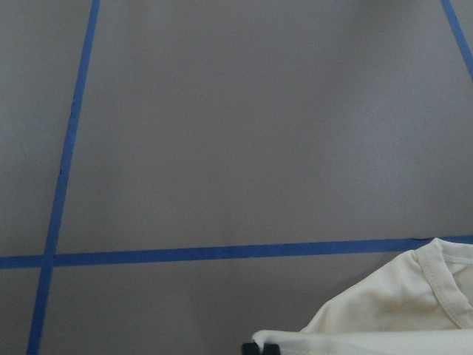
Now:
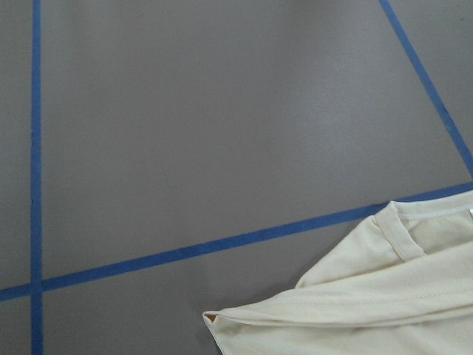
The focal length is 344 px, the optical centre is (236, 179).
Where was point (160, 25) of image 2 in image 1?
[216, 16]
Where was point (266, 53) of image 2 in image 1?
[322, 59]
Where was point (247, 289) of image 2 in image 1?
[261, 305]
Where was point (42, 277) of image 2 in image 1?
[55, 251]
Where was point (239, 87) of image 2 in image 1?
[288, 90]
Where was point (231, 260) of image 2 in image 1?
[250, 270]
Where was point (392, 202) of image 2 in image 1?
[436, 239]
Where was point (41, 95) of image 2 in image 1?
[87, 69]
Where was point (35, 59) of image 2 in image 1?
[89, 33]
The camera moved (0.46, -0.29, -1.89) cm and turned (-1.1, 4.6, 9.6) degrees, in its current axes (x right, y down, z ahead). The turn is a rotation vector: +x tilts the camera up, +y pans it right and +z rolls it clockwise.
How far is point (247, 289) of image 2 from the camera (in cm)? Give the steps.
Same point in image 1: (261, 305)
Lens distortion: small
Corrected for the turn = (261, 305) rotated by (1.1, -4.6, -9.6) degrees = (253, 293)
Disparity in x = 253 - 247 = 6 px, too small to triangulate
Depth by eye ≈ 28.5 cm
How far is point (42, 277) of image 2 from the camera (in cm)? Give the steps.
Same point in image 1: (55, 251)
Lens distortion: small
Corrected for the turn = (55, 251) rotated by (1.1, -4.6, -9.6) degrees = (34, 280)
Disparity in x = 34 - 42 = -8 px, too small to triangulate
Depth by eye ≈ 29.3 cm
